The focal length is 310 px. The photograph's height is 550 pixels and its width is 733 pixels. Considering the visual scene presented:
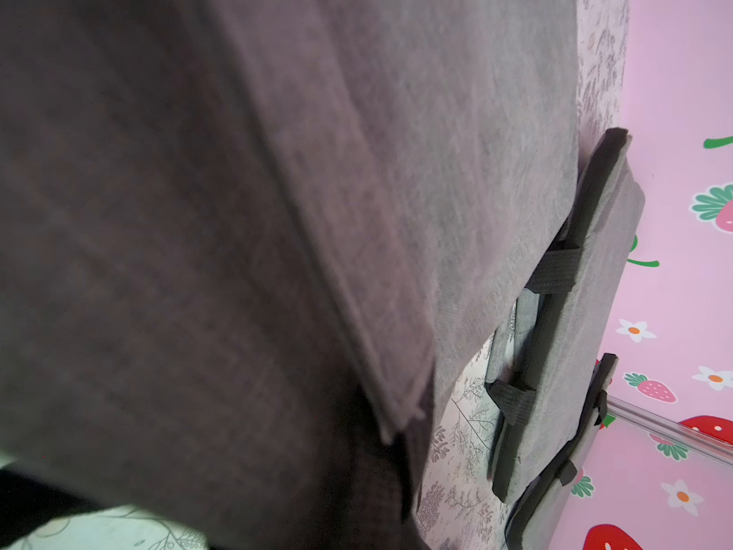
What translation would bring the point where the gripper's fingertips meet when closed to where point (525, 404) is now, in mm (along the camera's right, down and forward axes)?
(160, 70, 211)

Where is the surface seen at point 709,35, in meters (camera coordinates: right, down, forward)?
(0.375, -0.245, 0.341)

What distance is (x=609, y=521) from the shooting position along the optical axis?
646mm

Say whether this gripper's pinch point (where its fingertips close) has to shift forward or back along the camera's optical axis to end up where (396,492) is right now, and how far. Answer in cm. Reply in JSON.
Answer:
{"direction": "back", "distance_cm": 2.4}

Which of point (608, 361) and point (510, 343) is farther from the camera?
point (608, 361)

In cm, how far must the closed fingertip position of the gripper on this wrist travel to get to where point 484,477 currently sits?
33.4

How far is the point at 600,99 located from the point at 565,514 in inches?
31.39

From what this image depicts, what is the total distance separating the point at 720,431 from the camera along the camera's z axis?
63.5 centimetres

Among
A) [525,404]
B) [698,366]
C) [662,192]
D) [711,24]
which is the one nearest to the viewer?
[525,404]

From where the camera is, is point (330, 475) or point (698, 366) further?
point (698, 366)

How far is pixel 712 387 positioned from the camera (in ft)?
1.941

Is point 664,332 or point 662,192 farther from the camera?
point 664,332

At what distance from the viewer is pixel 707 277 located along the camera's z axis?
485mm

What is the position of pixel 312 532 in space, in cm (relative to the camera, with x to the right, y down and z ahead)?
(-1.4, 6.1, 7.6)

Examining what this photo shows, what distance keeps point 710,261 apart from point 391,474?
0.660 metres

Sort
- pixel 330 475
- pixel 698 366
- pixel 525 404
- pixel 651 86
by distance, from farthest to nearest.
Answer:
pixel 698 366, pixel 651 86, pixel 525 404, pixel 330 475

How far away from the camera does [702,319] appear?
527 millimetres

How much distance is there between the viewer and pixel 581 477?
0.717m

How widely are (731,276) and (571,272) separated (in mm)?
409

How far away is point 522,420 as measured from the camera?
309 mm

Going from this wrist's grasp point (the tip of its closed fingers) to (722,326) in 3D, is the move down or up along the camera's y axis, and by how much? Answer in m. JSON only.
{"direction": "down", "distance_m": 0.028}

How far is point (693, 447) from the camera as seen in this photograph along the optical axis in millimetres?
671

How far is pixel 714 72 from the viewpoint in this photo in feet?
1.159

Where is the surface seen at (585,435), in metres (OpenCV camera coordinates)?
(0.383, 0.262, 0.523)

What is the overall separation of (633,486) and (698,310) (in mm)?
417

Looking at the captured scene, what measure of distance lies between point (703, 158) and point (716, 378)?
17.25 inches

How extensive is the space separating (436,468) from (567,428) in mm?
309
